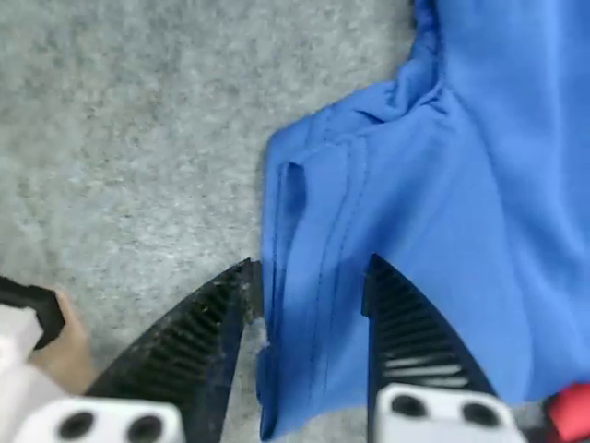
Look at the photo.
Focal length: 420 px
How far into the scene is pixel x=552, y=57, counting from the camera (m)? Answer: 0.108 metres.
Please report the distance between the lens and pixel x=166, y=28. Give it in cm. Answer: 10.7 centimetres.
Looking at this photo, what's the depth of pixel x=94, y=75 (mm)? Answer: 108 millimetres.
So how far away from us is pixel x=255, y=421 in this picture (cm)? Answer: 16.2 centimetres.
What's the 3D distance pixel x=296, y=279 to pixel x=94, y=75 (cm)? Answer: 7.8 centimetres.
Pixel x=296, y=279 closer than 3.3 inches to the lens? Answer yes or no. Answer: No.
